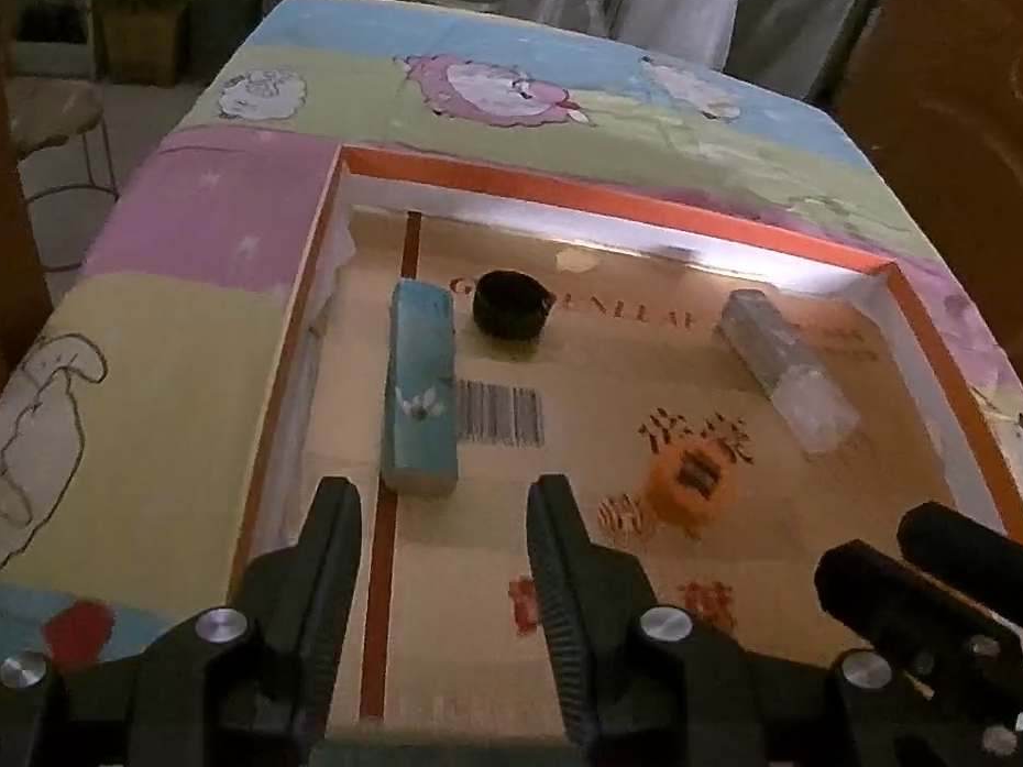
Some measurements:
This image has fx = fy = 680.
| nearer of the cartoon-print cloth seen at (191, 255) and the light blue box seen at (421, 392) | light blue box |
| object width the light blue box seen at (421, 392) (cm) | 2.2 |
